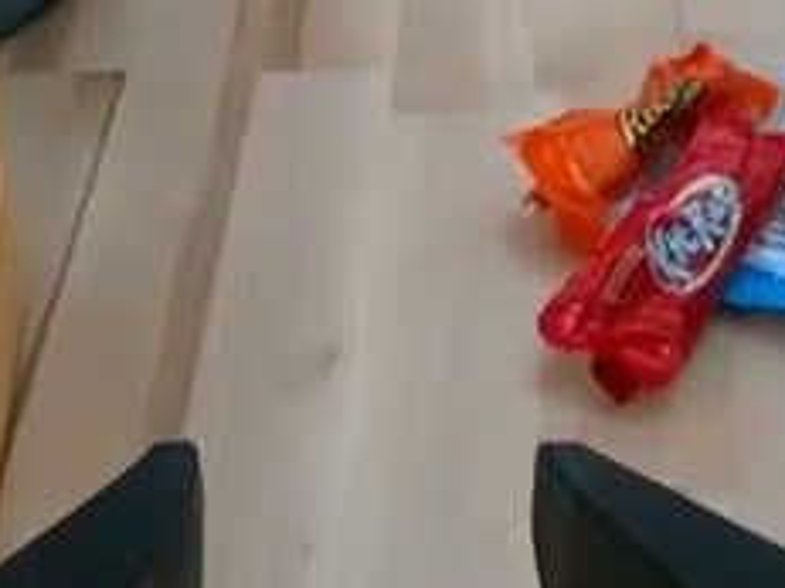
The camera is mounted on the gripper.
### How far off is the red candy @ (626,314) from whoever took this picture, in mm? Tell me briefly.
Measured from the camera, the red candy @ (626,314) is 267 millimetres away.

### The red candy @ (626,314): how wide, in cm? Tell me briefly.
The red candy @ (626,314) is roughly 2.8 centimetres across.

